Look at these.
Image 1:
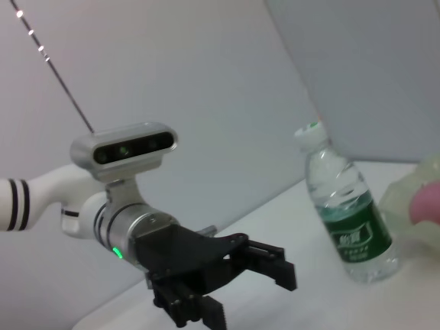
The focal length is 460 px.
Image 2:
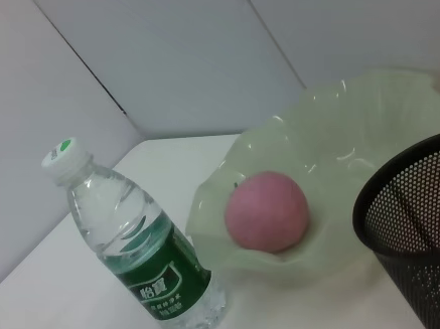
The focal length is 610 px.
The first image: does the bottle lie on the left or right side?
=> Right.
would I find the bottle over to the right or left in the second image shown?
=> Left.
